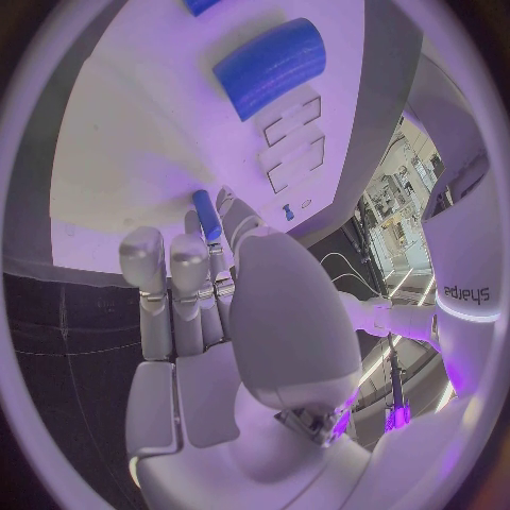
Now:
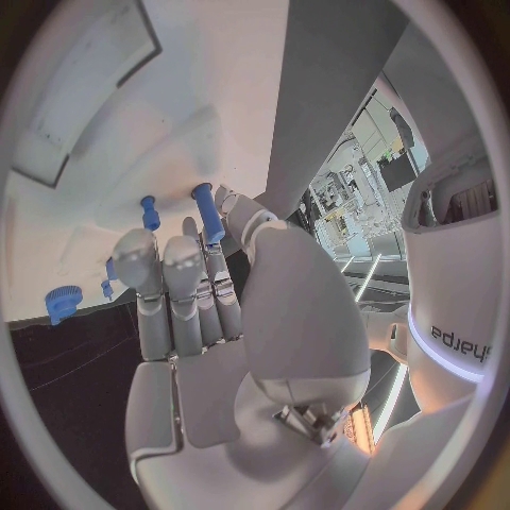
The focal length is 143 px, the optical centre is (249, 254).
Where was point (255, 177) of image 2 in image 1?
[328, 195]
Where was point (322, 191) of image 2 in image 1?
[377, 196]
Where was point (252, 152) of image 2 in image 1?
[329, 182]
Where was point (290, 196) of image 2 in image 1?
[348, 204]
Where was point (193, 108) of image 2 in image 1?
[313, 170]
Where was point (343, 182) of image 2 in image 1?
[398, 185]
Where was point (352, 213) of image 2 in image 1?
[409, 218]
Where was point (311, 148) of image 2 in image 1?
[361, 172]
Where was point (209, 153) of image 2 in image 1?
[313, 185]
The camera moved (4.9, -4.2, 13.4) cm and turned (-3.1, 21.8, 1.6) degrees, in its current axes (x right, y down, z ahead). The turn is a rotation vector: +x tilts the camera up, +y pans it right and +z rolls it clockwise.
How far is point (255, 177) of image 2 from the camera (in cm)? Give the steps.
Match in image 1: (328, 195)
Lens distortion: too large to triangulate
Depth by eye ≈ 17.8 cm
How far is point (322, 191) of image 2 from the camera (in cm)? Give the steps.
Match in image 1: (377, 196)
Lens distortion: too large to triangulate
Depth by eye ≈ 293.4 cm
